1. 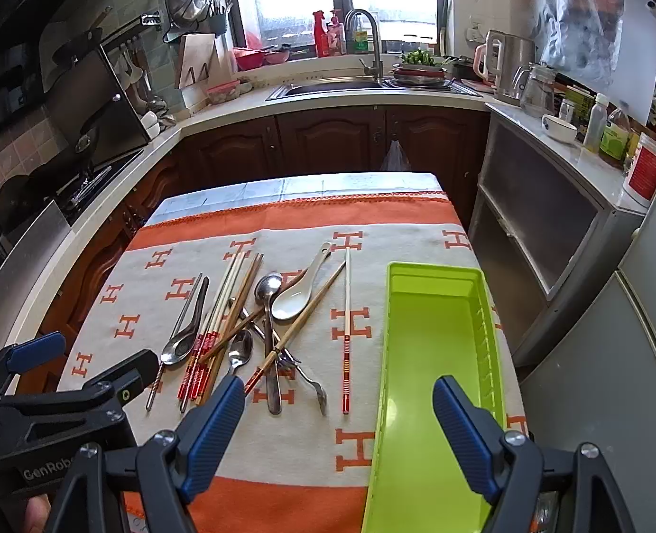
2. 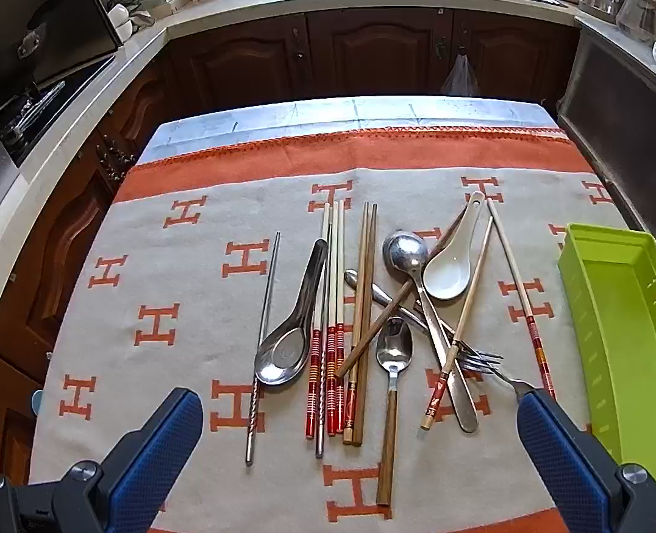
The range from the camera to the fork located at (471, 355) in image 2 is 0.28 m.
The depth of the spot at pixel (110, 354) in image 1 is 0.33 m.
